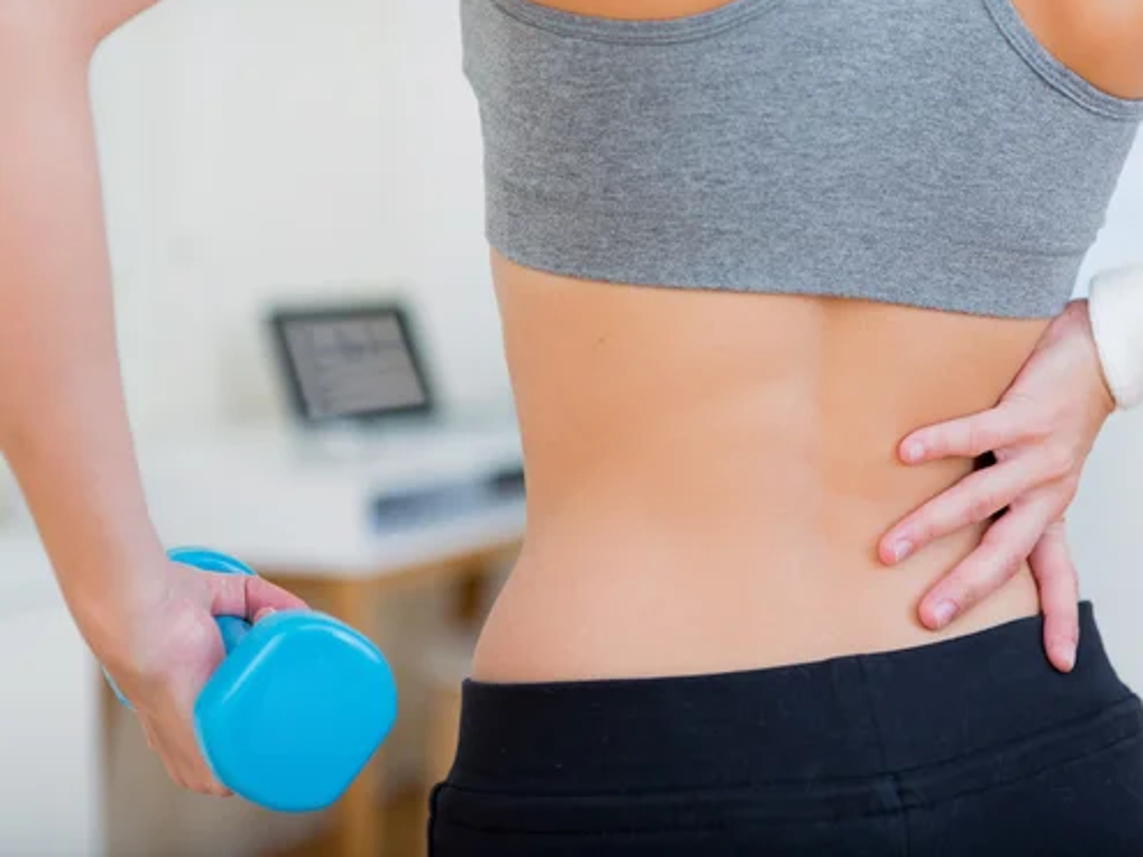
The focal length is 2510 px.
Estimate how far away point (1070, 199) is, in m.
1.036
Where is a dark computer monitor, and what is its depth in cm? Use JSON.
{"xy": [352, 363], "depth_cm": 294.9}
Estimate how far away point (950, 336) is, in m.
1.035
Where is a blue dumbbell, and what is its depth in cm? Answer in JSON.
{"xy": [289, 703], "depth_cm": 97.3}
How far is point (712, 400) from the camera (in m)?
0.998
